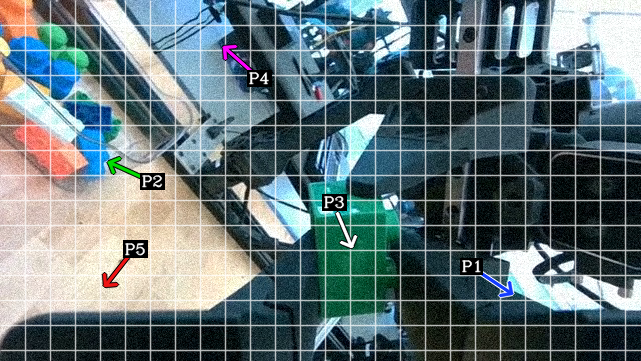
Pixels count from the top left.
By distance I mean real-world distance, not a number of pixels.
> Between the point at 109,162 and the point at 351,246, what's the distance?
Approximately 17.7 in.
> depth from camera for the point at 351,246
Approximately 3.5 in.
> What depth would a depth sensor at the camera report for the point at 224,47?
Approximately 118.3 in.
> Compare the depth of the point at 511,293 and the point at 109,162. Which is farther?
The point at 109,162.
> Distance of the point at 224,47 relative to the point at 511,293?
Approximately 131.8 in.
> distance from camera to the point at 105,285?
Approximately 14.3 in.
